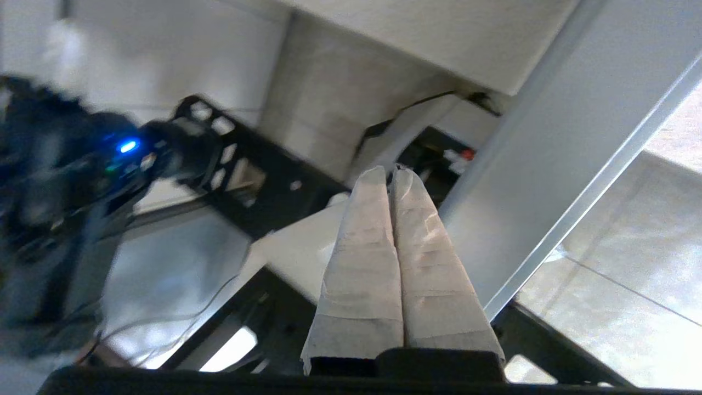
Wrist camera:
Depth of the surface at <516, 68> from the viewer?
0.333m
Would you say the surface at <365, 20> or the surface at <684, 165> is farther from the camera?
the surface at <365, 20>
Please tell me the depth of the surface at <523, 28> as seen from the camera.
0.324m
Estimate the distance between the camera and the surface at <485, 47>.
0.340m
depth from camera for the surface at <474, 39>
0.342m
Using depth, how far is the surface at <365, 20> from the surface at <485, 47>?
0.129m
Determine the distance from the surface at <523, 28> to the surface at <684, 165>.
0.182m
